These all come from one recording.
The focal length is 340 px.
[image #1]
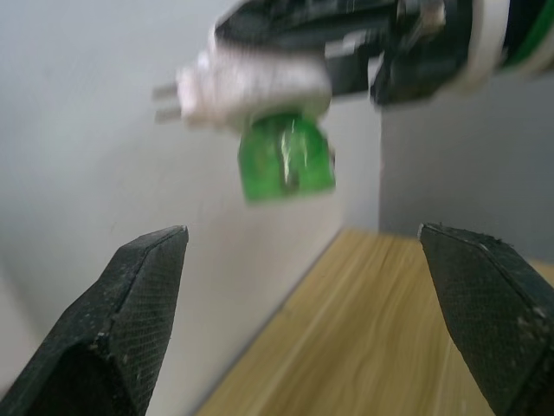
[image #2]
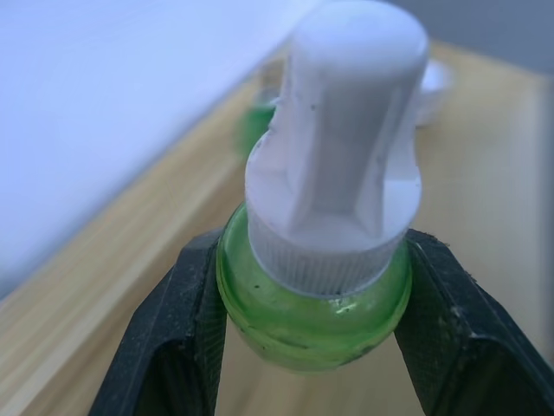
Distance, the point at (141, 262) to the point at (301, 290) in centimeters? It's about 19.0cm.
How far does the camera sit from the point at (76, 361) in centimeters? It's roughly 18.7cm from the lens.
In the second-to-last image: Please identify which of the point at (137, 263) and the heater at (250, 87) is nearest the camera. The closer one is the point at (137, 263).
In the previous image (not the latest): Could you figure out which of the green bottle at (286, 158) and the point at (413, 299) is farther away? Probably the point at (413, 299).
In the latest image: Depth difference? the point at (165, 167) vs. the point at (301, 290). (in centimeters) About 21.6cm.
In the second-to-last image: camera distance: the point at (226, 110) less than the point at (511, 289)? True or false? false
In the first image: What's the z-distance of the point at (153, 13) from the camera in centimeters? Roughly 24.6cm from the viewpoint.
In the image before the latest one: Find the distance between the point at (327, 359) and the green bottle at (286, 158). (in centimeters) It's about 31.5cm.
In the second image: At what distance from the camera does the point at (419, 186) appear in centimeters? The point at (419, 186) sits about 5.7cm away.
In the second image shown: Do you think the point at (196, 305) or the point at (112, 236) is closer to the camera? The point at (196, 305) is the nearer one.
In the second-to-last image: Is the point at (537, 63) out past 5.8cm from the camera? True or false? true
